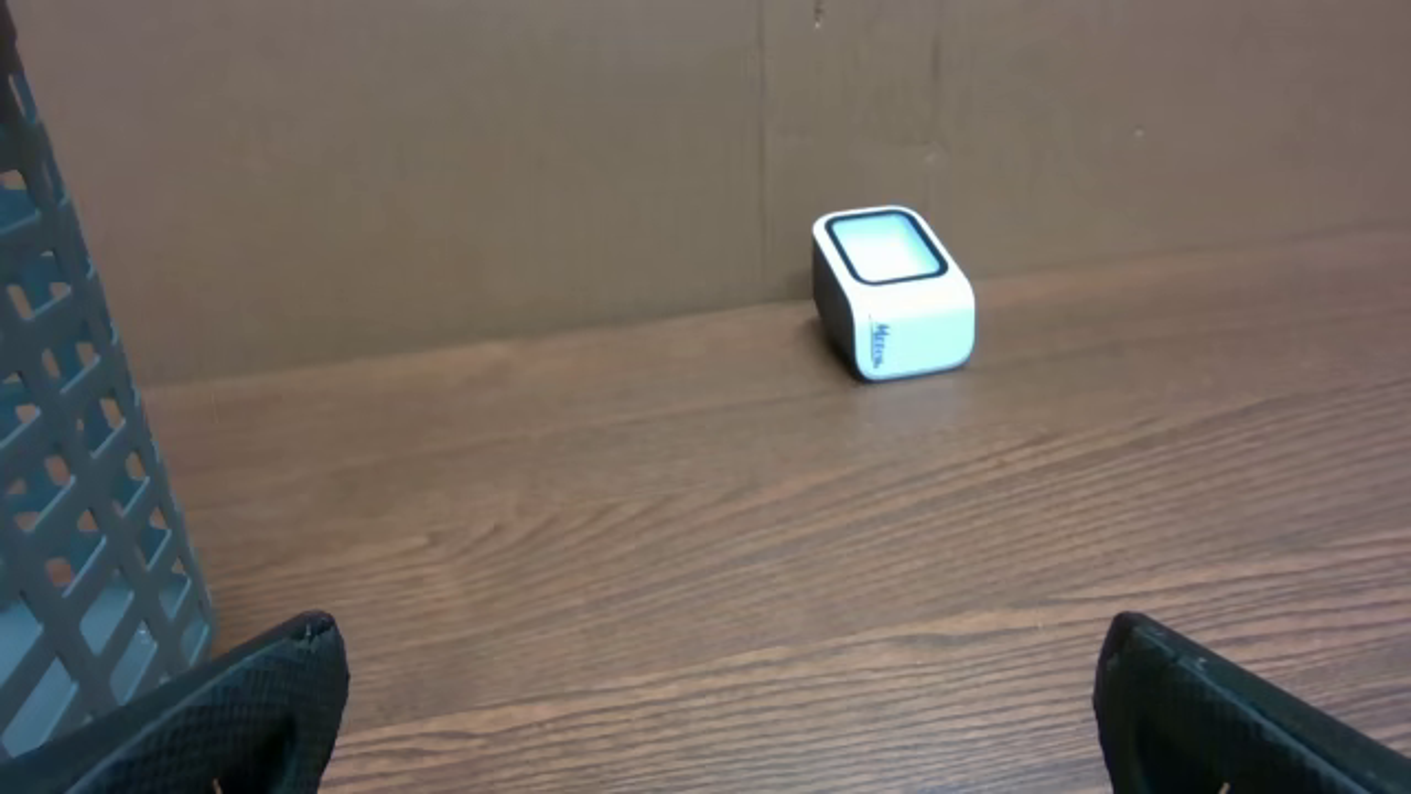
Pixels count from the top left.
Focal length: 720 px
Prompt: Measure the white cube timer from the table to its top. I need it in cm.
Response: It's 8.7 cm tall.

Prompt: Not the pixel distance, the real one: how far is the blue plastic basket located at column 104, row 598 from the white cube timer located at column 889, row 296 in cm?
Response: About 43.0 cm apart.

